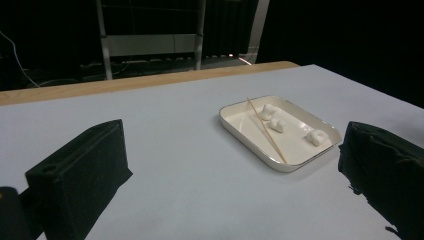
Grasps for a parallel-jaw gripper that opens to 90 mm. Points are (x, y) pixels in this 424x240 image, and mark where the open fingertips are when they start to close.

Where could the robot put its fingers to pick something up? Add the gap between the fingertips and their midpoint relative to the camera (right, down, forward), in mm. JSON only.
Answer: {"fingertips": [[255, 125], [297, 130]], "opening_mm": 68, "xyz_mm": [103, 12, 347]}

